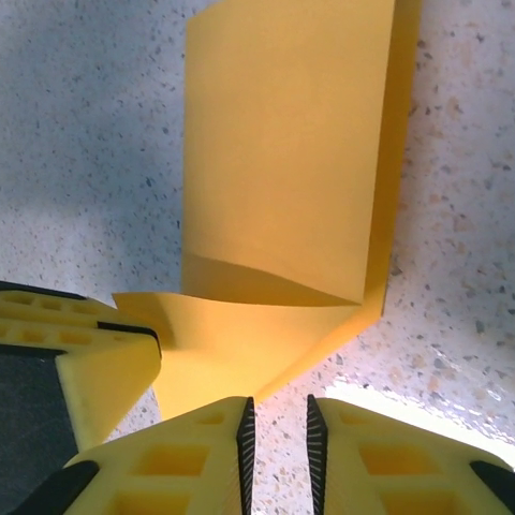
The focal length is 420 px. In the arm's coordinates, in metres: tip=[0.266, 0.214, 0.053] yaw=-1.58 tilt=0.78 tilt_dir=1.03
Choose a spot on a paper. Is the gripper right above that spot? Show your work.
Paper: at (298, 85)
Going straight down, the gripper lands at: (380, 363)
Offset right in the image ≈ -0.024 m
Offset up in the image ≈ 0.086 m
Image right, in the arm's axes = (cos(yaw), sin(yaw)) = (cos(-1.58), sin(-1.58)) = (-0.009, -1.000)
Image up, in the arm's axes = (-sin(yaw), cos(yaw)) = (1.000, -0.009)
Move = offset right × image right + offset up × image up = -0.024 × (-0.009, -1.000) + 0.086 × (1.000, -0.009) = (0.086, 0.023) m
Goal = tip + move = (0.266, 0.214) + (0.086, 0.023) = (0.352, 0.237) m
Distance to move = √(0.086² + 0.023²) = 0.089 m
Lined up (within 0.02 m)? 0.089 ≥ 0.02, so no
